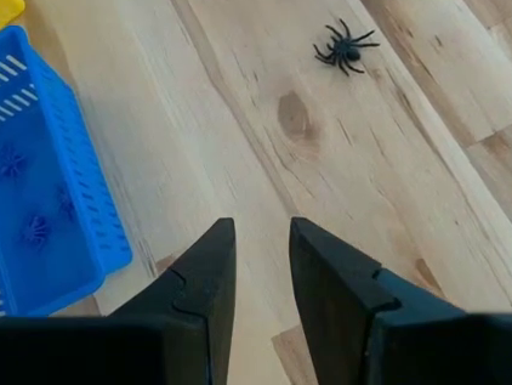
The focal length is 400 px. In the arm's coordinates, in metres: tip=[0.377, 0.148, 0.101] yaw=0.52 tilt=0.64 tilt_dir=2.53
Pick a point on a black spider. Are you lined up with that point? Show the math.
Black spider: pixel (345, 49)
Spot straight below the gripper: (310, 242)
Error right in the picture: about 0.024 m
Error up in the picture: about 0.108 m
Picture right, in the arm's axes = (cos(yaw), sin(yaw)) = (cos(0.52), sin(0.52)) = (0.868, 0.497)
Picture up, in the arm's axes = (-sin(yaw), cos(yaw)) = (-0.497, 0.868)
Move = error right * picture right + error up * picture up = 0.024 * (0.868, 0.497) + 0.108 * (-0.497, 0.868) = (-0.033, 0.106) m
Goal = tip + move = (0.377, 0.148) + (-0.033, 0.106) = (0.344, 0.254) m
Distance to move = sqrt((-0.033)^2 + 0.106^2) = 0.111 m
Lined up (within 0.02 m)? 0.111 >= 0.02, so no
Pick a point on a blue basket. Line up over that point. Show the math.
Blue basket: pixel (10, 245)
Spot straight below the gripper: (310, 242)
Error right in the picture: about -0.192 m
Error up in the picture: about -0.002 m
Picture right, in the arm's axes = (cos(yaw), sin(yaw)) = (cos(0.52), sin(0.52)) = (0.868, 0.497)
Picture up, in the arm's axes = (-sin(yaw), cos(yaw)) = (-0.497, 0.868)
Move = error right * picture right + error up * picture up = -0.192 * (0.868, 0.497) + (-0.002) * (-0.497, 0.868) = (-0.166, -0.097) m
Goal = tip + move = (0.377, 0.148) + (-0.166, -0.097) = (0.211, 0.051) m
Distance to move = sqrt((-0.166)^2 + (-0.097)^2) = 0.192 m
Lined up to begin with (within 0.02 m)? 0.192 >= 0.02, so no
